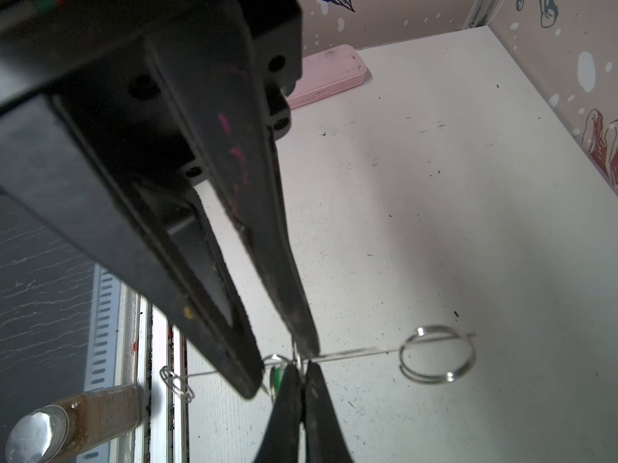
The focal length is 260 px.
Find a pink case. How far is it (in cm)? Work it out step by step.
Location: (333, 70)
Edge pixels: (315, 54), (330, 95)
Size in pixels = √((330 − 315)² + (95 − 54)²) = 44 px
Actual size ≈ 9.2 cm
Depth = focal length × actual size / size in pixels = 260 × 9.2 / 44 = 54.4 cm
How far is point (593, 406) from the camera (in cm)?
31.9
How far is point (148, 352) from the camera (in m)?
0.364
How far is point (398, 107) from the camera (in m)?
0.514
